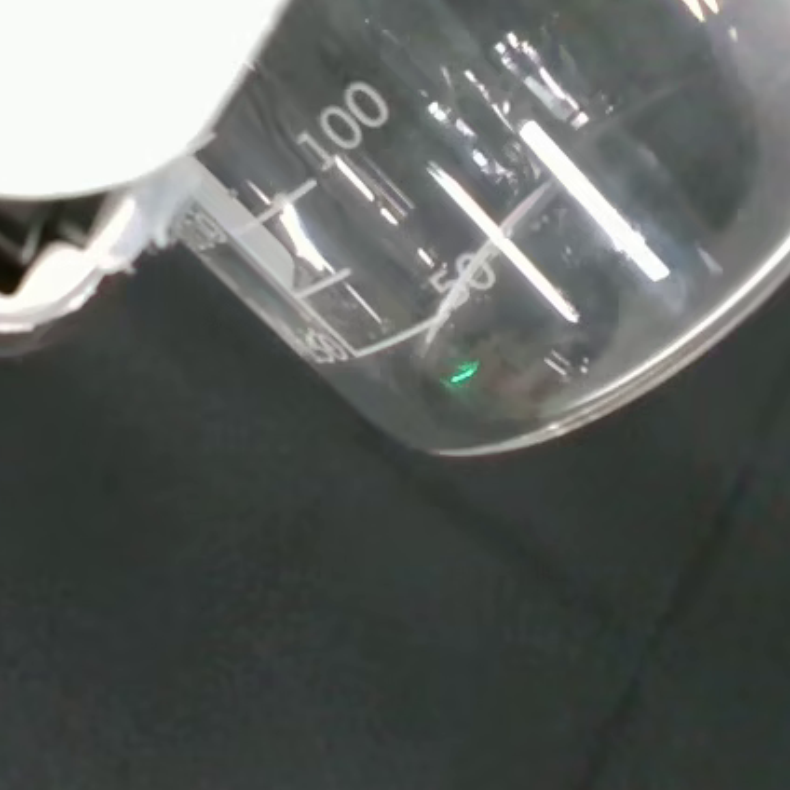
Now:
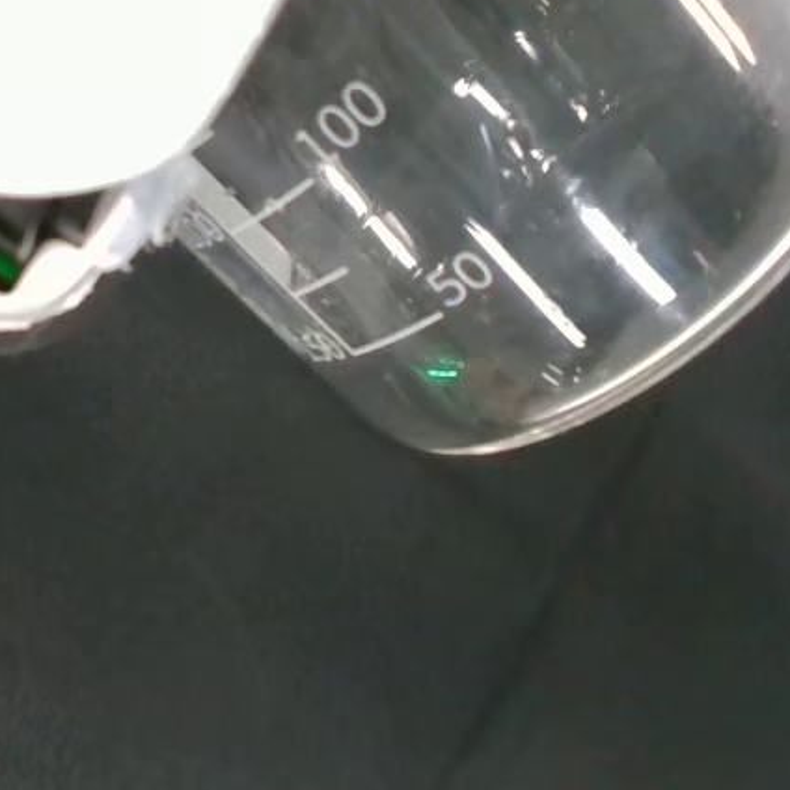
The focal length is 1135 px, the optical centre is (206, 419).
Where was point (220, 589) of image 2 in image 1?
[284, 672]
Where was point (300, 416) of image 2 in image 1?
[365, 492]
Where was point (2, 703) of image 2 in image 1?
out of view
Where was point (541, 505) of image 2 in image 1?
[620, 587]
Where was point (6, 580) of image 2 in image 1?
[64, 660]
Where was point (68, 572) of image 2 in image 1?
[127, 653]
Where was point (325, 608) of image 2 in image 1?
[394, 694]
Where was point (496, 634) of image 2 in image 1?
[578, 724]
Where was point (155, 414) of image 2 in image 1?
[215, 490]
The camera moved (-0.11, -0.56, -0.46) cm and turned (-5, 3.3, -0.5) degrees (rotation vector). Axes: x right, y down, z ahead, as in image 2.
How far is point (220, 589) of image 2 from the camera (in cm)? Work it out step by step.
Same point in image 1: (284, 672)
Lens distortion: small
With the camera's turn undone = (284, 672) rotated by (5, -3.3, 0.5) degrees = (216, 570)
Parallax in y = 570 - 589 = -19 px
Pixels from centre = 570 - 419 = 151 px
Depth = (focal length * move down - pixels from centre * move ahead) / parallax = (1135 * (-0.56) - 151 * (-0.46)) / (-19) = (-635.6 - (-69.46)) / (-19) = -566.14 / (-19) = 29.8 cm
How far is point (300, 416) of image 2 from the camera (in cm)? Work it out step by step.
Same point in image 1: (365, 492)
Lens distortion: small
With the camera's turn undone = (365, 492) rotated by (5, -3.3, 0.5) degrees = (298, 394)
Parallax in y = 394 - 416 = -22 px
Pixels from centre = 394 - 419 = -25 px
Depth = (focal length * move down - pixels from centre * move ahead) / parallax = (1135 * (-0.56) - (-25) * (-0.46)) / (-22) = (-635.6 - 11.5) / (-22) = -647.1 / (-22) = 29.4 cm
